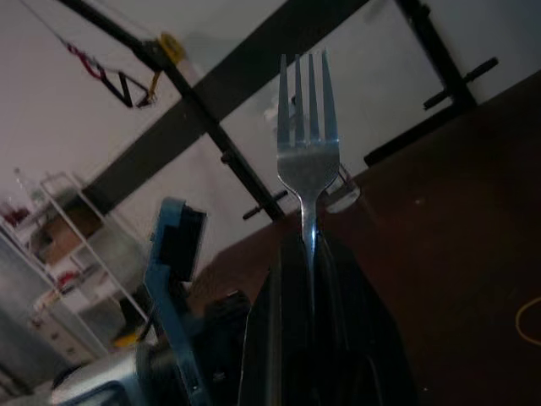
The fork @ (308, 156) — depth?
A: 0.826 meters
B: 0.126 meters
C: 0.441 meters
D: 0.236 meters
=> B
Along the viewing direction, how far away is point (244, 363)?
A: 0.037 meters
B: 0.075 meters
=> B
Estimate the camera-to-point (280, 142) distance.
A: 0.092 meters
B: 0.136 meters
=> B
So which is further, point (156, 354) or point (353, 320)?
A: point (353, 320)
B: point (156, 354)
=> B
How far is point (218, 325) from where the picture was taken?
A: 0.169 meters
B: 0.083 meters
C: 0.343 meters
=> A
